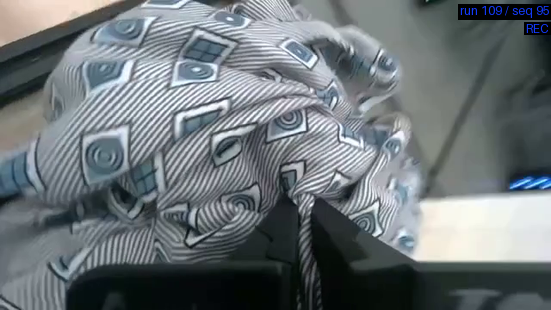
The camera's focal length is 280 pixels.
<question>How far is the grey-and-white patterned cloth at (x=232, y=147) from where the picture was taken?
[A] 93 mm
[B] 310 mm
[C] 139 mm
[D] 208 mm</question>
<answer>[A]</answer>
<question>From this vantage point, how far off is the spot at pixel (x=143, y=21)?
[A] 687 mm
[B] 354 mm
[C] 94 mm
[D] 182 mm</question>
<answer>[C]</answer>
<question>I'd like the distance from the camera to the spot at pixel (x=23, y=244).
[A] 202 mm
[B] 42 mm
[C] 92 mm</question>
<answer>[C]</answer>
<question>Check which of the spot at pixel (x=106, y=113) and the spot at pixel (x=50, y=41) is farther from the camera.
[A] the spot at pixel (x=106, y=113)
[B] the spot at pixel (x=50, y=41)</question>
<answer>[B]</answer>
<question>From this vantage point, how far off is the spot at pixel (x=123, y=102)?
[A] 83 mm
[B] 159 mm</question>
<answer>[A]</answer>
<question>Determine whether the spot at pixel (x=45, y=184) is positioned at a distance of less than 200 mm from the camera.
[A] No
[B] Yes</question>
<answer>[B]</answer>
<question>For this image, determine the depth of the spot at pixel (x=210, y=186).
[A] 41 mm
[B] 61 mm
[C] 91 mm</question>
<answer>[C]</answer>
